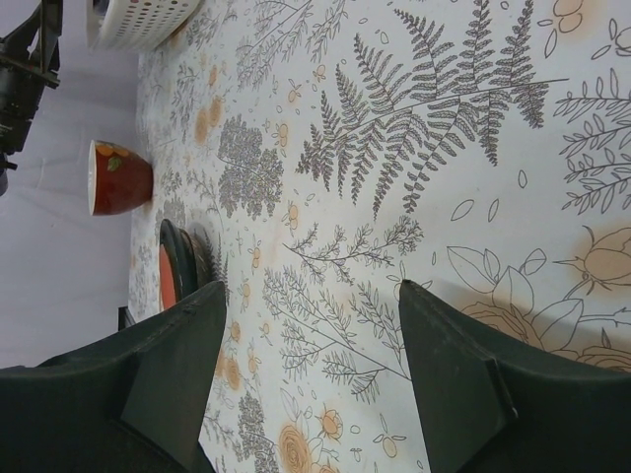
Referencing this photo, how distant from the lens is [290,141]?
26.5 centimetres

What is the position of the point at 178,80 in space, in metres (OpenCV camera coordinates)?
(-0.172, -0.202, 0.483)

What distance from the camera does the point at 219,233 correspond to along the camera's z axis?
0.370m

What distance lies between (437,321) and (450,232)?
6.9cm

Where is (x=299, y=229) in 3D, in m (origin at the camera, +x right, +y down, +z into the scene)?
(-0.011, -0.008, 0.256)

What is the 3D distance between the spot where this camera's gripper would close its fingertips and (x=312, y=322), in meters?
0.100

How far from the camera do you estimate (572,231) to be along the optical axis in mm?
124

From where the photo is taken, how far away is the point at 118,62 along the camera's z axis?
69.9 cm

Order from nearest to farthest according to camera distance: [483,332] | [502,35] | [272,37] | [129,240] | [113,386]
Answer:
[113,386] → [483,332] → [502,35] → [272,37] → [129,240]

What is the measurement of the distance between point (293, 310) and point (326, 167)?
98mm

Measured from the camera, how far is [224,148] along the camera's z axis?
1.186ft

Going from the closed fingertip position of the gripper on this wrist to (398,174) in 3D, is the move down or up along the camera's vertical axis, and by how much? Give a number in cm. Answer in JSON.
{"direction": "up", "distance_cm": 5.1}

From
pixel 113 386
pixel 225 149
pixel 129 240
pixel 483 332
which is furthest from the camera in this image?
pixel 129 240

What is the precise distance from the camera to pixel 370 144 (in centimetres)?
20.1

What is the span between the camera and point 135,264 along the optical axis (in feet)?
2.316

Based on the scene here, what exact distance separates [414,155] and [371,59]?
0.204ft

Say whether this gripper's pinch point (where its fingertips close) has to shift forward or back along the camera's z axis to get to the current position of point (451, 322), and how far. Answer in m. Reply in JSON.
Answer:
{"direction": "back", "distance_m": 0.050}

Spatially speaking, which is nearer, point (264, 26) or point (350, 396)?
point (350, 396)

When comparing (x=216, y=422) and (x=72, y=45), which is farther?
(x=72, y=45)

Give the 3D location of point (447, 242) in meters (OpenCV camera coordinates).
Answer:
(0.055, 0.001, 0.163)

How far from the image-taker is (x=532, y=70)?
0.440 feet

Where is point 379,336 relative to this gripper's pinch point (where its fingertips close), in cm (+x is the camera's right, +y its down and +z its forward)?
(3.3, 2.9, 4.6)

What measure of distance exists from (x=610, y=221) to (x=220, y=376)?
339 mm

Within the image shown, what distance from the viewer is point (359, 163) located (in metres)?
0.208

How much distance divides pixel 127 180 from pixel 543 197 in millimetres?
560

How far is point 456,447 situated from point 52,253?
807mm

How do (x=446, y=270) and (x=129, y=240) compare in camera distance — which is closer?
(x=446, y=270)
